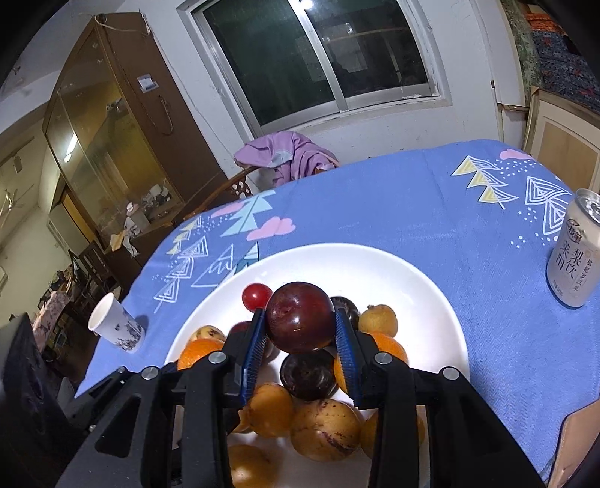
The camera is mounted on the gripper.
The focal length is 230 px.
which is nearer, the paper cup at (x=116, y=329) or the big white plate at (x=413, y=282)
big white plate
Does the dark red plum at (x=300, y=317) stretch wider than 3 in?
no
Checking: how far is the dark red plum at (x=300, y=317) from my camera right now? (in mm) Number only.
109
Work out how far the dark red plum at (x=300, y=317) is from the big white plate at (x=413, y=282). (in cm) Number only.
10.4
